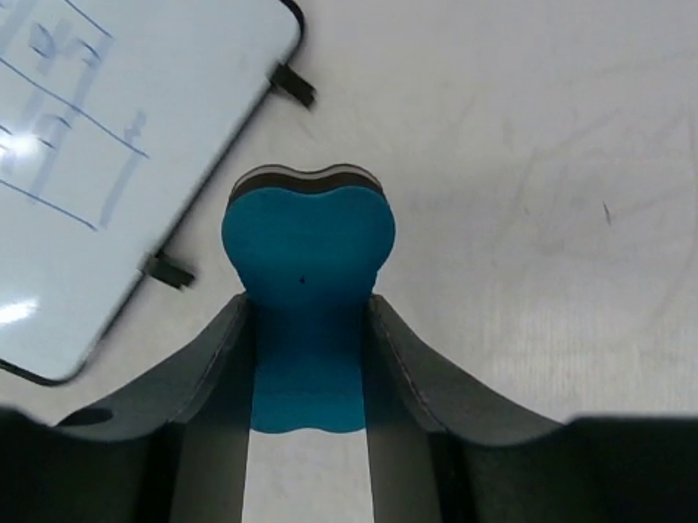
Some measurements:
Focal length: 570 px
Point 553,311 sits 0.349 m from the camera.
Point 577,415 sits 0.345 m from the camera.
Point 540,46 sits 0.361 m from the camera.
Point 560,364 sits 0.345 m from the camera.
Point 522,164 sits 0.358 m from the camera.
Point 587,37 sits 0.357 m from the camera.
